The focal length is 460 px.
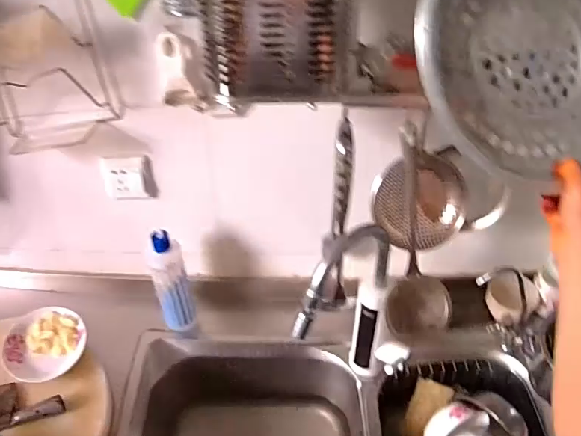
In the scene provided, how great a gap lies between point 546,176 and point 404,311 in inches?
11.97

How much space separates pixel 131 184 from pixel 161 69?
22.0 centimetres

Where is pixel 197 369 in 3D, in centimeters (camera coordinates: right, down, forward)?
(-18.5, 29.6, 85.5)

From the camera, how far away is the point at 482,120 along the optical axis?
17.00 inches

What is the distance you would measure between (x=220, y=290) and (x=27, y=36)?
0.608 metres

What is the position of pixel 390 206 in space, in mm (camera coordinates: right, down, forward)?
(137, -16, 620)

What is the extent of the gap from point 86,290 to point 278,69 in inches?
24.62

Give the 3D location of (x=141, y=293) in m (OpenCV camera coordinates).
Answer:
(-0.288, 0.145, 0.848)

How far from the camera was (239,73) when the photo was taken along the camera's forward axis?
465 mm

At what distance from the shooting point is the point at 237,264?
90.1 centimetres

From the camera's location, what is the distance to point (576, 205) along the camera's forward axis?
0.371 meters

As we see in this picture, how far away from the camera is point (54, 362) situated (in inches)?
28.44

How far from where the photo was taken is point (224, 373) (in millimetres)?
876

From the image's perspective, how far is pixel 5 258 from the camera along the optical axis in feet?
2.713

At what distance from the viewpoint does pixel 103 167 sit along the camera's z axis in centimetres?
74.0

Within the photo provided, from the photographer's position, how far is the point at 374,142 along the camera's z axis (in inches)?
23.38
